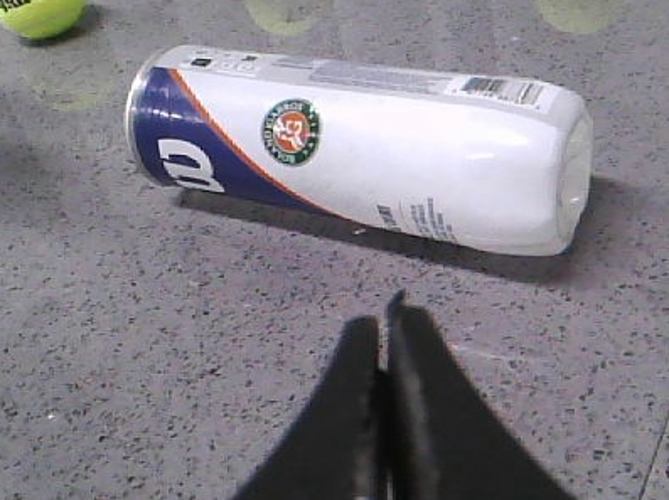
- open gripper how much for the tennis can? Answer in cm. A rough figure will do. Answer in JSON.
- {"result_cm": 7}
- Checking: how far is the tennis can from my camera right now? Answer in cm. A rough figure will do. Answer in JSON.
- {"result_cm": 31}
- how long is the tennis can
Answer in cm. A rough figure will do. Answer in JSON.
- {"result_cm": 21}
